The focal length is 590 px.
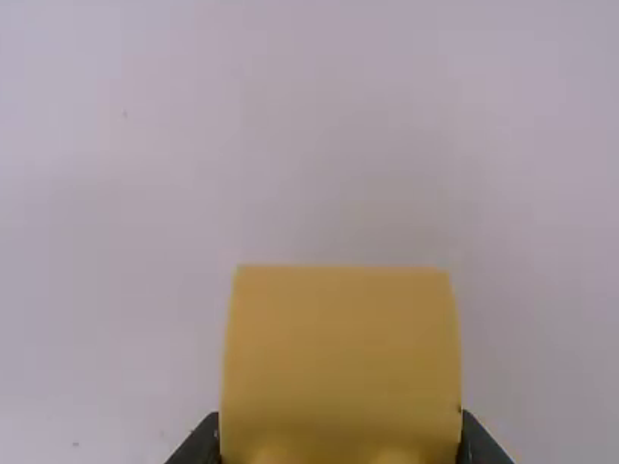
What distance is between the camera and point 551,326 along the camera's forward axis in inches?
6.83

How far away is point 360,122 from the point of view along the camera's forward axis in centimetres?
17.6

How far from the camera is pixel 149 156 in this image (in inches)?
7.43

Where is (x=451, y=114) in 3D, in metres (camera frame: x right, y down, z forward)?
(0.041, -0.034, 0.172)

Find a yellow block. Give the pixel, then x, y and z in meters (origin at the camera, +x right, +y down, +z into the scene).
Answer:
(342, 346), at (0.004, 0.016, 0.081)

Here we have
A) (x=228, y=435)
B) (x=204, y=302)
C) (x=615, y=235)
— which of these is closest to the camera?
(x=228, y=435)

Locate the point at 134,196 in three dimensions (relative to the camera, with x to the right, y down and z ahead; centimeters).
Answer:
(-5.6, -1.1, 19.1)

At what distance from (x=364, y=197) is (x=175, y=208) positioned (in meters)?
0.060

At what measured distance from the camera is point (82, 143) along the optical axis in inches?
7.56

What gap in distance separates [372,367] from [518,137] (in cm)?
11.3

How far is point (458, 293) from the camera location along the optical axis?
177 millimetres

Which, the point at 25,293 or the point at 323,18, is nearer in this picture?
the point at 323,18

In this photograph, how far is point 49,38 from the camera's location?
0.623 feet

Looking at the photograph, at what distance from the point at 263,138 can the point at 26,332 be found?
4.14 inches

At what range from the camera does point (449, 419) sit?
3.11 inches

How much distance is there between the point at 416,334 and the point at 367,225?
0.098m

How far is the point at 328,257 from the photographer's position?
0.598 ft

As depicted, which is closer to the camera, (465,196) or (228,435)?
(228,435)
